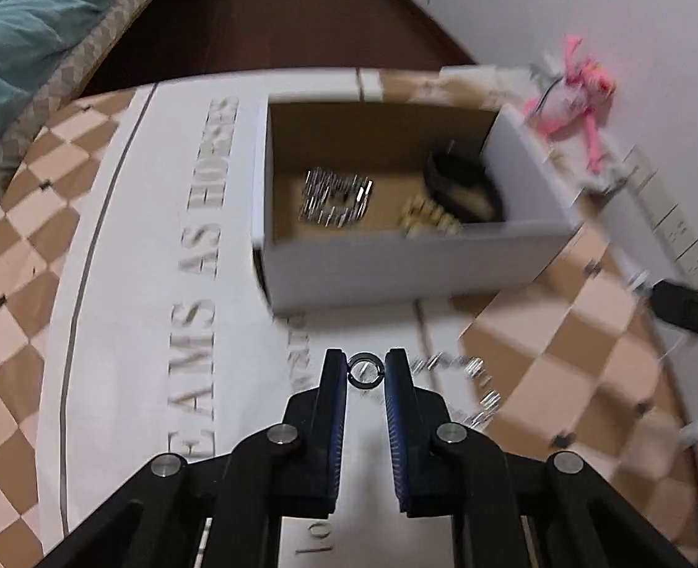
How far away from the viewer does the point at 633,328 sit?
0.24 m

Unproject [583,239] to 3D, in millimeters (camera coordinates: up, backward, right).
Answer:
(36, -282, 202)

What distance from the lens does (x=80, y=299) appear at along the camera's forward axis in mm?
213

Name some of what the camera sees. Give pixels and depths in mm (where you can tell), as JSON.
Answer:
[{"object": "silver chain", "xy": [462, 379]}, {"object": "white box", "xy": [410, 268], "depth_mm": 201}]

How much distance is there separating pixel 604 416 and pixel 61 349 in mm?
363

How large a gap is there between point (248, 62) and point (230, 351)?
132.1 cm

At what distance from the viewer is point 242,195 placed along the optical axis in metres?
0.27

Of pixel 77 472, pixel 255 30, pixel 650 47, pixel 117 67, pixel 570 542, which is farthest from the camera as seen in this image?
pixel 255 30

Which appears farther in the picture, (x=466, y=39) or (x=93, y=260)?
(x=466, y=39)

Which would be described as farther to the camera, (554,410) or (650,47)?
(650,47)

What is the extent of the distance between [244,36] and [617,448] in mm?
1717

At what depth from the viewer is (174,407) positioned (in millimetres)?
190

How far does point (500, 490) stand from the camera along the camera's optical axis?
56mm

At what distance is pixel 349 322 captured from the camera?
0.23 meters

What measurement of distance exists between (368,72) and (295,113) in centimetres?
19.5

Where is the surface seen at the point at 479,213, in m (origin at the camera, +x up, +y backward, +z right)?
(0.050, -0.258, 0.093)

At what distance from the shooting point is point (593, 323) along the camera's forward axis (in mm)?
241

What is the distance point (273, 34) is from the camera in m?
1.32
